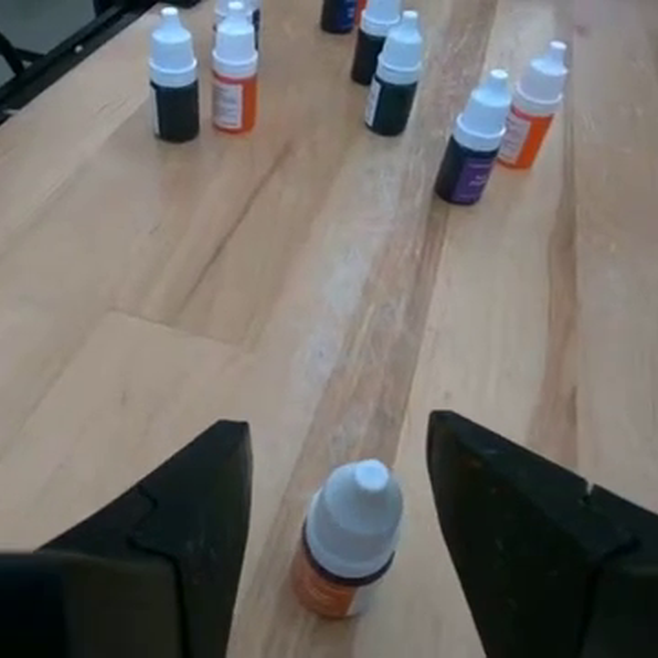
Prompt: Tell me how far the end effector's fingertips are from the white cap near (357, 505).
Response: 1.3 centimetres.

